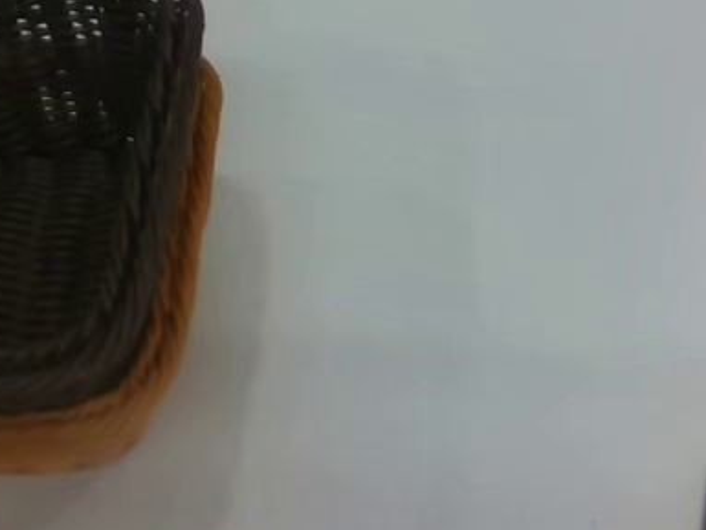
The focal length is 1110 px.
<question>Is distance camera to point <629, 444> smaller than 0.6 metres? (yes/no)</question>
<answer>Yes</answer>
<question>Depth estimate for point <206, 514>, please.</question>
<answer>About 0.444 metres</answer>
<question>For the log: distance between point <463, 296> and point <325, 338>?</question>
<answer>About 0.065 metres</answer>
<question>how far is point <96, 92> from point <415, 171> in real life</question>
<answer>About 0.155 metres</answer>
<question>What depth would a depth sensor at the camera report for point <591, 274>?</question>
<answer>About 0.508 metres</answer>
<question>How far into the scene is point <415, 171>, counting from the camera?</question>
<answer>About 0.543 metres</answer>
<question>Distance of point <463, 296> from the lens?</question>
<answer>About 0.501 metres</answer>
